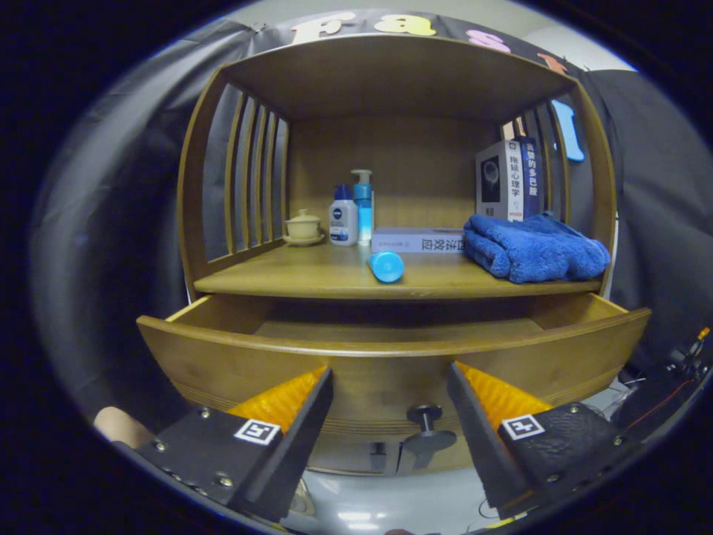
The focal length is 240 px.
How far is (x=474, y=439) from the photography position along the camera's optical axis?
0.222ft

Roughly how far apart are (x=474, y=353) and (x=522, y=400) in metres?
0.06

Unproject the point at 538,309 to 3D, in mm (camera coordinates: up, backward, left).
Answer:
(-81, -325, -306)

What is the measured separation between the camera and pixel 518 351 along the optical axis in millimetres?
127

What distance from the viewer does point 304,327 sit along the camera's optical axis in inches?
14.88

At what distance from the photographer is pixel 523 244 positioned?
0.21 metres

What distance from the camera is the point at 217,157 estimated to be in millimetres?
602

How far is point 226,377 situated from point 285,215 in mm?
468

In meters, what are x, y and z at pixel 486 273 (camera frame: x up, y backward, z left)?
(-0.008, -0.258, -0.152)

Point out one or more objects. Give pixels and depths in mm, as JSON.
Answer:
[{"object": "blue pump bottle", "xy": [362, 203], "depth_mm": 477}, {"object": "dark round knob", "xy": [428, 413], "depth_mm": 131}, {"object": "folded blue towel", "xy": [535, 246], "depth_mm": 203}, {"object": "flat book", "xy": [417, 240], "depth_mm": 392}, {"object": "blue tube", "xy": [385, 265], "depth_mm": 234}, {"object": "lidded cup", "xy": [303, 225], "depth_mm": 482}]

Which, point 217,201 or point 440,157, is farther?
point 217,201

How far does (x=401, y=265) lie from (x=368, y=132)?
0.46m

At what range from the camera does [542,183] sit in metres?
0.31

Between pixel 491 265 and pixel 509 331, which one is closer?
pixel 491 265

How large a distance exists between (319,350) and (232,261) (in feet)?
0.93

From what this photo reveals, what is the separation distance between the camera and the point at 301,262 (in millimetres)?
352

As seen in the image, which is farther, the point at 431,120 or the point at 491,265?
the point at 431,120

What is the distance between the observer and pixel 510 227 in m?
0.27
